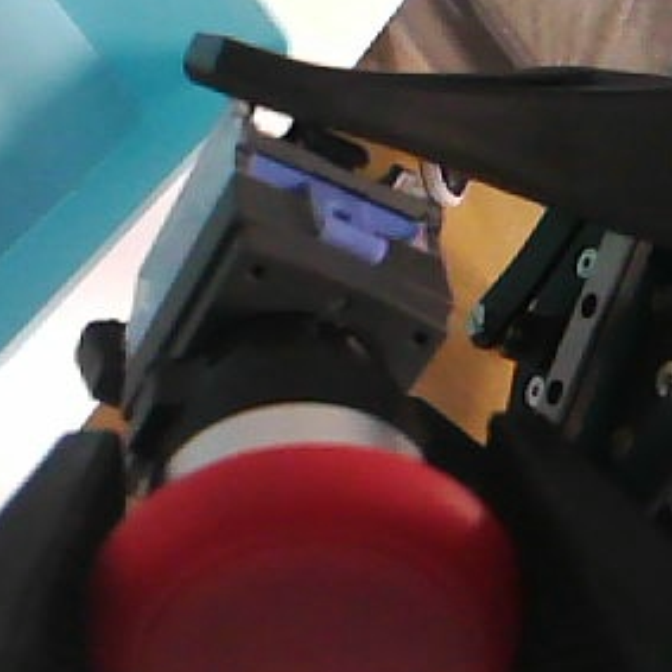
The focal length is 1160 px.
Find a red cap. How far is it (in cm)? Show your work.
Location: (302, 606)
Endpoints: (93, 617), (516, 617)
Span in the image = 516 - 93 = 423 px
Physical span: about 3.6 cm
Distance = focal length * physical span / span in the image = 1160 * 3.6 / 423 = 9.9 cm
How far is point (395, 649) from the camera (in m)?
0.100
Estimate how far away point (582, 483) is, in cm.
10.2
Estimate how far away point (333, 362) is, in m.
0.127
